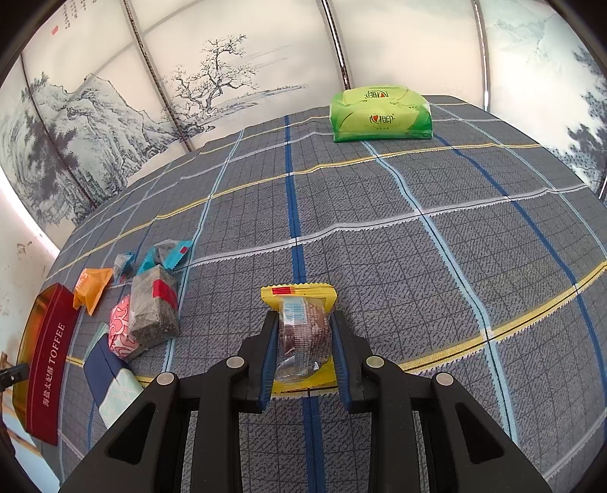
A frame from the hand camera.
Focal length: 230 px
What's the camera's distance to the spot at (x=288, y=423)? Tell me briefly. 0.097 m.
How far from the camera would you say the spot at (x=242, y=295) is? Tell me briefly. I'd estimate 0.160 m.
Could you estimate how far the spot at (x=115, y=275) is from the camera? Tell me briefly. The spot at (x=115, y=275) sits about 0.196 m away.
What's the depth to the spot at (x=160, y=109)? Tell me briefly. That's 0.485 m.
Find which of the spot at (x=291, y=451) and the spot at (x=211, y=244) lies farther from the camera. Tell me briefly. The spot at (x=211, y=244) is further away.
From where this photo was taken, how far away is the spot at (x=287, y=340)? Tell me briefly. Approximately 0.103 m.
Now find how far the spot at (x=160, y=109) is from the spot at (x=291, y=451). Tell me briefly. Best guess: 0.783 m.
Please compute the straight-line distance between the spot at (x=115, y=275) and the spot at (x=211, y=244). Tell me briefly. Just about 0.128 m.
